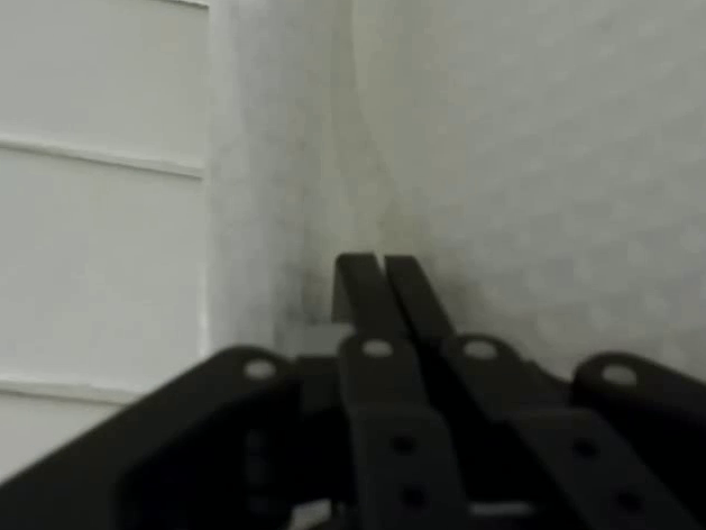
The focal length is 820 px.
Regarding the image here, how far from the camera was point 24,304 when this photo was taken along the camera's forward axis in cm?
22.2

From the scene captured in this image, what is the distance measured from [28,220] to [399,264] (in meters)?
0.13

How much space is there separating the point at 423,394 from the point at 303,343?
0.164 ft

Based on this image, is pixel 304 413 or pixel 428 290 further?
pixel 428 290

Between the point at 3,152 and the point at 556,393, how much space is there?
7.37 inches

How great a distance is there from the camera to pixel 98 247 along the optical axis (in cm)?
23.8

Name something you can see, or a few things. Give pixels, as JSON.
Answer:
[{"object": "curtain", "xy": [681, 111]}]

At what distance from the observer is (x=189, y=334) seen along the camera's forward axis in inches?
9.25

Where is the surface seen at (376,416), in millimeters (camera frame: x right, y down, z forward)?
(3, 18, 104)

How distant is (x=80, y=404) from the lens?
0.706 ft

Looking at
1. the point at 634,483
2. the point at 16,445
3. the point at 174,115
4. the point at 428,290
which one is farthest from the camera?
the point at 174,115

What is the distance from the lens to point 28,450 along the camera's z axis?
0.674ft

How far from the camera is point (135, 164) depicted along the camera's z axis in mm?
255

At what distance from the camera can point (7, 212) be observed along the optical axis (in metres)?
0.23

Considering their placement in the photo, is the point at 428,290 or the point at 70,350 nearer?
the point at 428,290

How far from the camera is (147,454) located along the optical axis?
0.10m

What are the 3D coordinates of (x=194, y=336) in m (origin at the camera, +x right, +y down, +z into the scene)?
(-0.046, 0.021, 0.235)

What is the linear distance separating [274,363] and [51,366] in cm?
12.1
